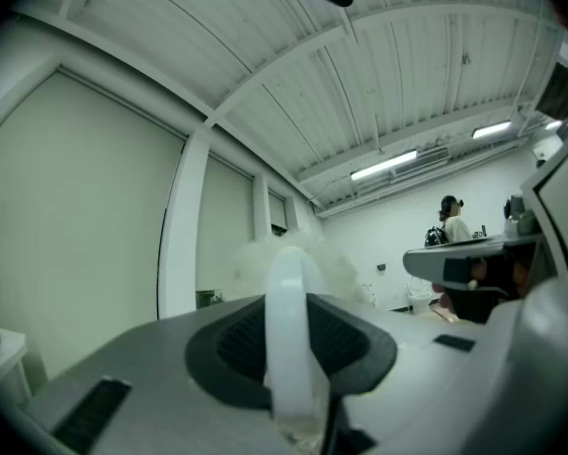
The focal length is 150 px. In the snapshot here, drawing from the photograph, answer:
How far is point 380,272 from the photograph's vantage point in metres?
2.824

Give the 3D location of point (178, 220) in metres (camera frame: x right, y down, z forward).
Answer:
(-0.727, -0.042, 0.947)

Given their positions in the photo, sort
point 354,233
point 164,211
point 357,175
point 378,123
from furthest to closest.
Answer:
point 354,233
point 357,175
point 378,123
point 164,211

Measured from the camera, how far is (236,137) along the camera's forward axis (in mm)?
1542

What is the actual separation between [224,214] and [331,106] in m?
1.736

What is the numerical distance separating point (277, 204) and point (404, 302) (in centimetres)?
314.1

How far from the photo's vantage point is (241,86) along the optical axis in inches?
40.18

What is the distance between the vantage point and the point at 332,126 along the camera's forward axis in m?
1.725

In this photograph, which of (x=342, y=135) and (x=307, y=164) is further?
(x=307, y=164)

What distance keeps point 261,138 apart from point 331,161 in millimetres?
1163

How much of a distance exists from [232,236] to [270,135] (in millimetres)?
1361

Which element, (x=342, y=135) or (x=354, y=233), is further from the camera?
(x=354, y=233)

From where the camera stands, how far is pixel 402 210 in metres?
2.819

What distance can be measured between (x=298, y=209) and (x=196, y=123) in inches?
78.50

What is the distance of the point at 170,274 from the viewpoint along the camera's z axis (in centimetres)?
80.4

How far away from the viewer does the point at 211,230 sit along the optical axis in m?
1.320

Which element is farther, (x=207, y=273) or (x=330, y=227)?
(x=330, y=227)

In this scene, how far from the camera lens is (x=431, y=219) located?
7.937 ft

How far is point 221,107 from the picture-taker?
1176 mm

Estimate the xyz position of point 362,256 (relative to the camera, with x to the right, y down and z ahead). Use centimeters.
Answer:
(171.4, 65.8, 309.1)

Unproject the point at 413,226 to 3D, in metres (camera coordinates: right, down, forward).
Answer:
(2.714, 0.011, 2.624)

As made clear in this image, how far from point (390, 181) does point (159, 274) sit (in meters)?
3.728

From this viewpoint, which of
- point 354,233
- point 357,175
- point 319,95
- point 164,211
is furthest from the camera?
point 354,233
